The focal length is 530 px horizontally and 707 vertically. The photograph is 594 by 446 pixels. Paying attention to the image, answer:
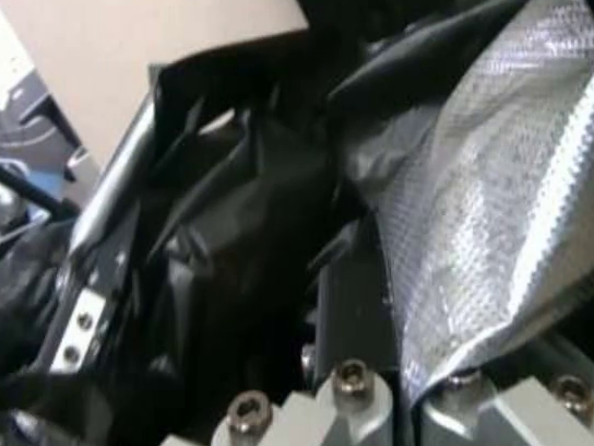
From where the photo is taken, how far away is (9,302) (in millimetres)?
855

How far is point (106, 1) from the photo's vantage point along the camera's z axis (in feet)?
1.943

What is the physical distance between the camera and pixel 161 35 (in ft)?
1.911

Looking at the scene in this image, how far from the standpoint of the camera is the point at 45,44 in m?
0.672

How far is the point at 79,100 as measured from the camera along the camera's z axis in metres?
0.696
